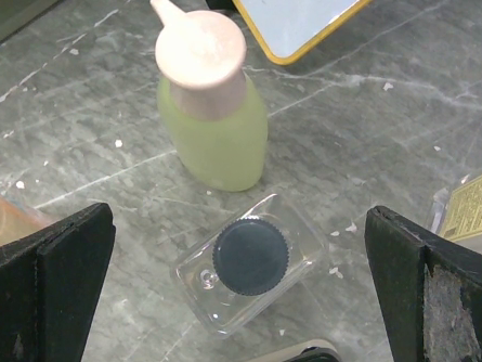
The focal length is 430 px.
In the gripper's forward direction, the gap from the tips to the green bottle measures ninety-six millimetres.
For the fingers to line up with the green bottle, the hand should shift twenty-two millimetres left.
